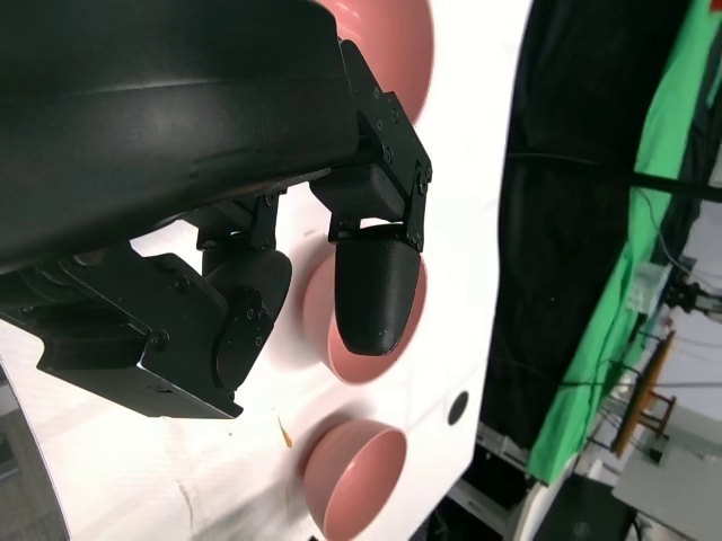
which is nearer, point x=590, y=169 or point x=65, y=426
Point x=65, y=426.
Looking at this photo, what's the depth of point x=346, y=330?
13.6 cm.
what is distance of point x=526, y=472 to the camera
117.6 cm.
